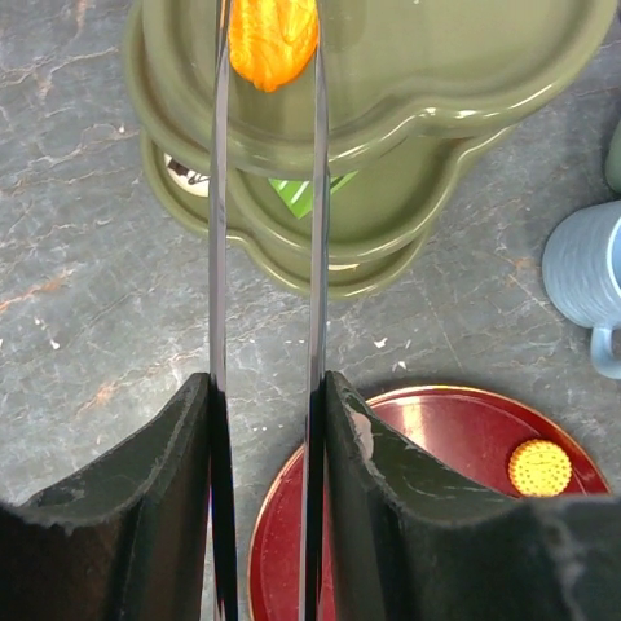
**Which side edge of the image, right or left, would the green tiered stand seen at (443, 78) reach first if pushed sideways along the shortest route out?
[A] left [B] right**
B

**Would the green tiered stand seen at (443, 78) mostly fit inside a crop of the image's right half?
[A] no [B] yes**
B

